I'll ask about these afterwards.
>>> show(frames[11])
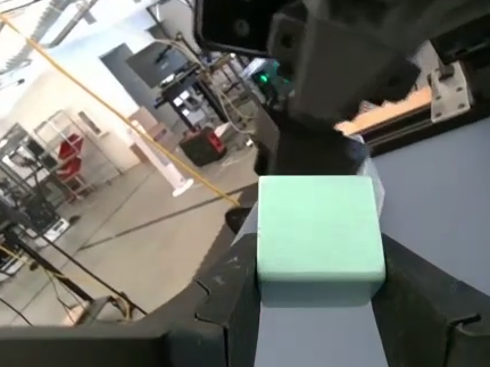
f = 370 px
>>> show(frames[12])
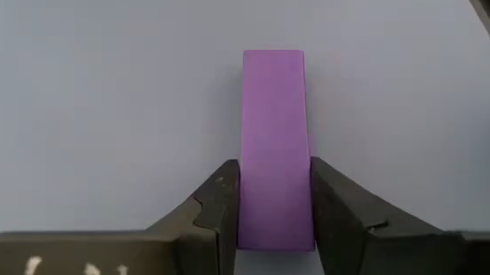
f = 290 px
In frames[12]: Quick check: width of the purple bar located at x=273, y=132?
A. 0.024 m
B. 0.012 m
A.
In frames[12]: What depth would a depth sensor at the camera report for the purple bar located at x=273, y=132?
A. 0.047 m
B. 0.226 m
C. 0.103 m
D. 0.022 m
C.
